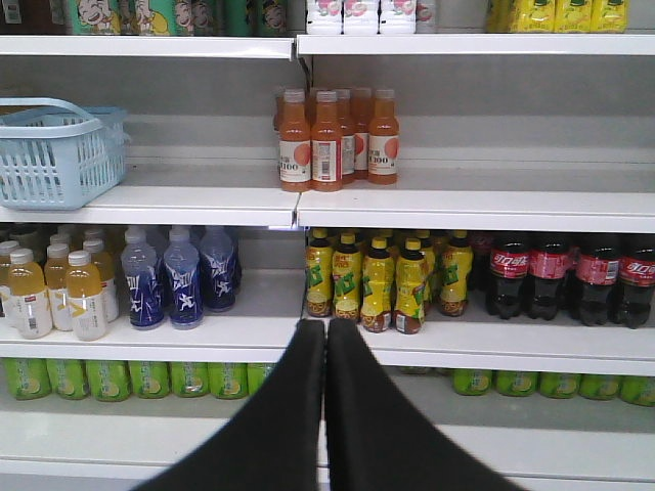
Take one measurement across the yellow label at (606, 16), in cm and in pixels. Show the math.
Real span ≈ 6.0 cm
Endpoints: (592, 16), (626, 16)
Apparent span = 626 - 592 = 34 px
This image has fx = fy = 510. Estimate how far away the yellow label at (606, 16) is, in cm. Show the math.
Depth = focal length * real span / apparent span = 510 * 6.0 / 34 = 90.0 cm
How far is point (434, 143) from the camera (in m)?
1.060
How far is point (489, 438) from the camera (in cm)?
115.3
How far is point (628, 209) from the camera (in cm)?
93.3
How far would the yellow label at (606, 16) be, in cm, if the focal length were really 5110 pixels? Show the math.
Depth = focal length * real span / apparent span = 5110 * 6.0 / 34 = 901.8 cm
